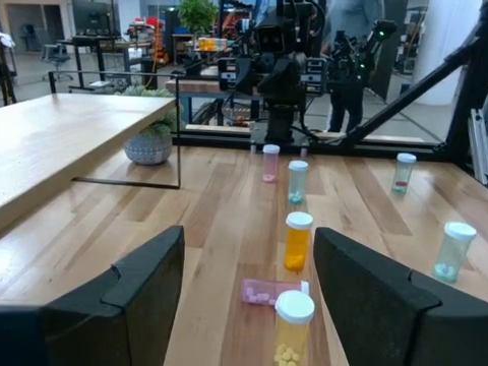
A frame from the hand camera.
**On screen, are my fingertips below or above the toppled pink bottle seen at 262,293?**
Above

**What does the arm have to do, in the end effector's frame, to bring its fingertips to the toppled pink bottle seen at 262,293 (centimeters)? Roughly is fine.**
3 right / 16 down / 17 forward

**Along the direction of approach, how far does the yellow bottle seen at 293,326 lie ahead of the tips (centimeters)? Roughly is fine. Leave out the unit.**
9

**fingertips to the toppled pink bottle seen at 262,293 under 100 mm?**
No

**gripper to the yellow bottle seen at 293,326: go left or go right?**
right

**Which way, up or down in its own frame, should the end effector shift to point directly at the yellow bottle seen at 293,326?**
down

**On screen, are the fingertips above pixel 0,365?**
Yes

